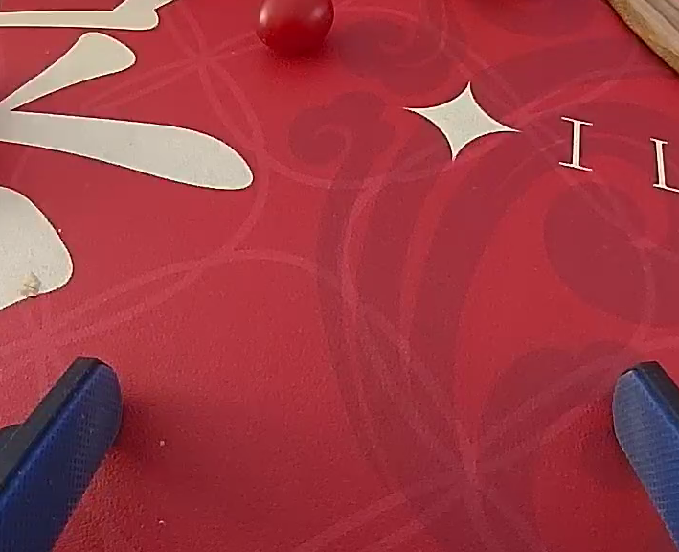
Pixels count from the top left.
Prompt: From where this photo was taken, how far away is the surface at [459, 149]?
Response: Estimated at 14.6 cm.

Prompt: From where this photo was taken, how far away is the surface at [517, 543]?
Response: Estimated at 10.1 cm.

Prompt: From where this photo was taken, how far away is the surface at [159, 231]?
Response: Estimated at 13.7 cm.

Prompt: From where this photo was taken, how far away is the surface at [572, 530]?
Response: Estimated at 10.1 cm.

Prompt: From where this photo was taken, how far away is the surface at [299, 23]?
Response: Estimated at 15.4 cm.

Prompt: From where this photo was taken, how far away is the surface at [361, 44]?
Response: Estimated at 16.7 cm.

